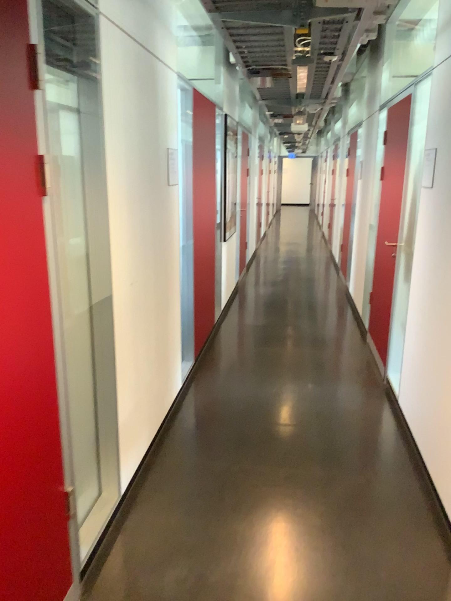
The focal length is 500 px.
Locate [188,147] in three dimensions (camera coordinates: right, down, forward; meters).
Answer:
(-0.26, -1.02, 3.50)

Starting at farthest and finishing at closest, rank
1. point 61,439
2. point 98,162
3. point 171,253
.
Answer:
point 171,253
point 98,162
point 61,439

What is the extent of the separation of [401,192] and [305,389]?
1.60 metres

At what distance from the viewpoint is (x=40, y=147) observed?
4.77 ft

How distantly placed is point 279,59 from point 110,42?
5.58 feet

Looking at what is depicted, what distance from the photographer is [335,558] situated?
2092mm

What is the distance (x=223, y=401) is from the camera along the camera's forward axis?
11.4 ft

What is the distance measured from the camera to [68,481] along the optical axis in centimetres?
169

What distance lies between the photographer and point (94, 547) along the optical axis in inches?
83.6

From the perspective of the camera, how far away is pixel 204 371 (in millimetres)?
4004

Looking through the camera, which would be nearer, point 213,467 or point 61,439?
point 61,439

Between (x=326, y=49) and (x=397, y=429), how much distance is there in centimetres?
248

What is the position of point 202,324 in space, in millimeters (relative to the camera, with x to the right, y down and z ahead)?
(-193, 258, 4281)

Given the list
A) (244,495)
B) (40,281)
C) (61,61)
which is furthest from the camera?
(244,495)

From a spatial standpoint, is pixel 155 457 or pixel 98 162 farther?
pixel 155 457

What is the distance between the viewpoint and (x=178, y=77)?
322cm

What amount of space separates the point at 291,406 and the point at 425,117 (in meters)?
2.10

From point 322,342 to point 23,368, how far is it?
11.8 ft

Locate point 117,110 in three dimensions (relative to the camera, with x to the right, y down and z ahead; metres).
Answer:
(-0.44, -0.75, 2.03)

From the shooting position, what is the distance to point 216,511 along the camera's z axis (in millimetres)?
2367

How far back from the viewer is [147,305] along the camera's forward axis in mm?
2645

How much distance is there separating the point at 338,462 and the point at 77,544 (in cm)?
149

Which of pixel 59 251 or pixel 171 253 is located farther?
pixel 171 253
